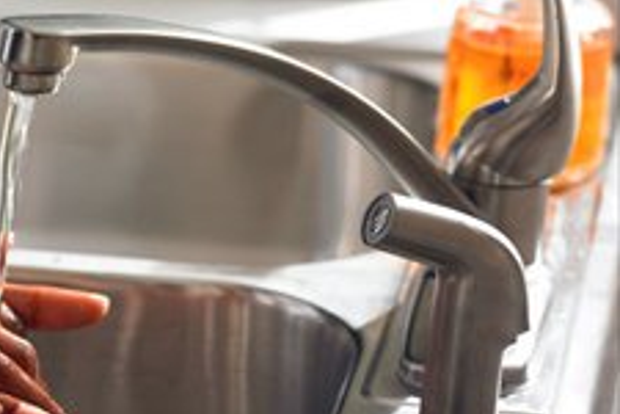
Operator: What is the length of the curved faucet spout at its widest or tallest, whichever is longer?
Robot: 0.22 metres or so.
